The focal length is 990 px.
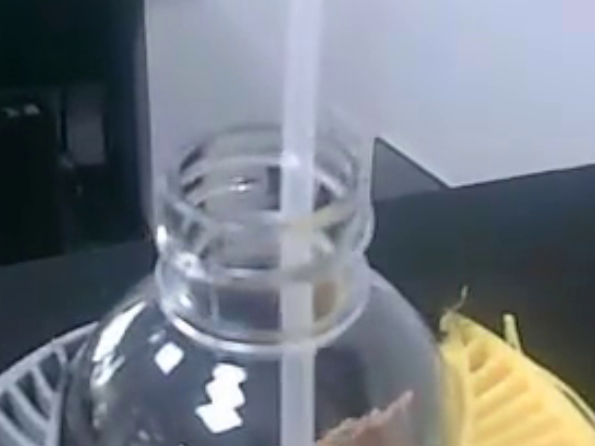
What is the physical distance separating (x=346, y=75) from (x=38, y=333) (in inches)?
51.68

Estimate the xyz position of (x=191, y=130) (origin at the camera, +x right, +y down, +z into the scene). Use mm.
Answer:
(-208, -182, 1926)

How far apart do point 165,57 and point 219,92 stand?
5.03 inches

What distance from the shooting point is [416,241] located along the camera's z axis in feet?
1.76

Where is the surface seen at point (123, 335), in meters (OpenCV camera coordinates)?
(-0.018, 0.012, 0.105)

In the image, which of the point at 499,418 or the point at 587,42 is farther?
the point at 587,42

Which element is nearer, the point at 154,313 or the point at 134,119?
the point at 154,313

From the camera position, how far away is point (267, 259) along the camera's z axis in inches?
3.80

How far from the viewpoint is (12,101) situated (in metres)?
1.56

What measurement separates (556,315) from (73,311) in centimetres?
22.3

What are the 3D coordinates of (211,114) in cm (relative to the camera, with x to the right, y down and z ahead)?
(-16.9, -21.2, 192.3)

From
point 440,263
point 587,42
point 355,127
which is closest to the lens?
point 440,263

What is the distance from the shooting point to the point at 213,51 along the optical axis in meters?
1.87

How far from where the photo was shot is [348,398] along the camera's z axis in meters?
0.10

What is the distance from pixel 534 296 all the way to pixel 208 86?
147.2cm

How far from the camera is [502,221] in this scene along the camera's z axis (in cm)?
55.8

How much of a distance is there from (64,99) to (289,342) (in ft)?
5.85

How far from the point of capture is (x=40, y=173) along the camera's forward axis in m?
1.62

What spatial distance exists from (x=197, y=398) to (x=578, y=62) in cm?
115.1

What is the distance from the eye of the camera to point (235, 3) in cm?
183.7

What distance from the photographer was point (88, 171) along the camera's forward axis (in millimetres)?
1907

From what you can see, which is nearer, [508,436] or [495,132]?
[508,436]

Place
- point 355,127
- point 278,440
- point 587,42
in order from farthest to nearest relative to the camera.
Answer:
point 355,127 → point 587,42 → point 278,440
